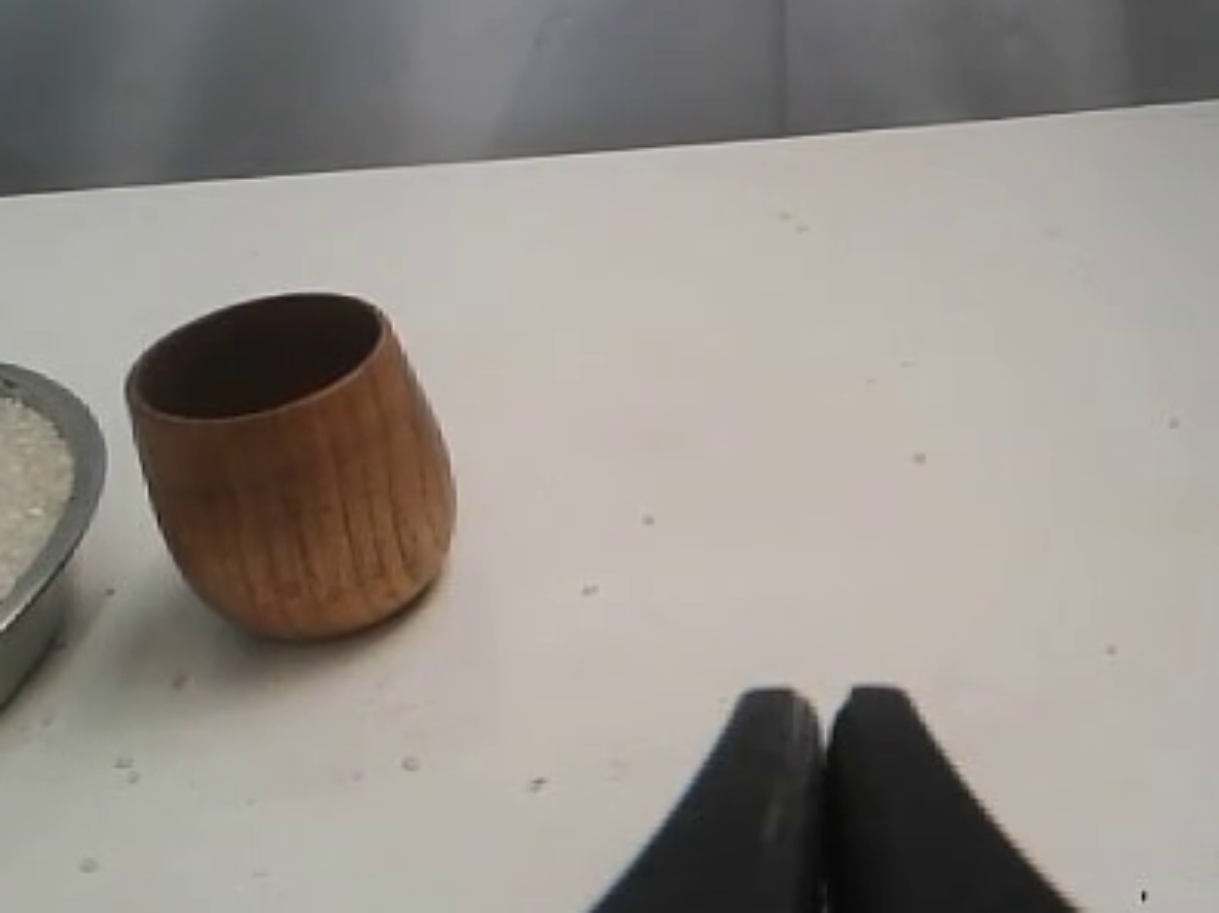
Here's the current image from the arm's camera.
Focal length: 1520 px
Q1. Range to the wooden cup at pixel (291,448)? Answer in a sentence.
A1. In this image, the depth of the wooden cup at pixel (291,448) is roughly 373 millimetres.

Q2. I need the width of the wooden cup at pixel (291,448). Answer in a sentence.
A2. Width-wise, the wooden cup at pixel (291,448) comes in at 73 millimetres.

